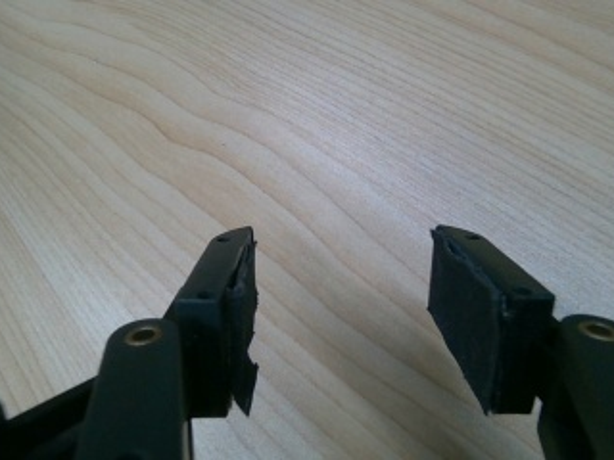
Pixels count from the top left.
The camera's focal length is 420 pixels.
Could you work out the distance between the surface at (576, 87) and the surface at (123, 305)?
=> 17.3cm
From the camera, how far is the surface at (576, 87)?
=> 14.2cm
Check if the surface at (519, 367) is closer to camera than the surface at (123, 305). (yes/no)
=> Yes
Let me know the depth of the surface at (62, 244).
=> 15.9cm
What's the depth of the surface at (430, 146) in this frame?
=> 14.4cm
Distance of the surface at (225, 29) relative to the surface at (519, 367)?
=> 18.1cm
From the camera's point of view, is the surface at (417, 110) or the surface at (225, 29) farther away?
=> The surface at (225, 29)
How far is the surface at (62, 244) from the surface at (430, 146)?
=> 14.1cm
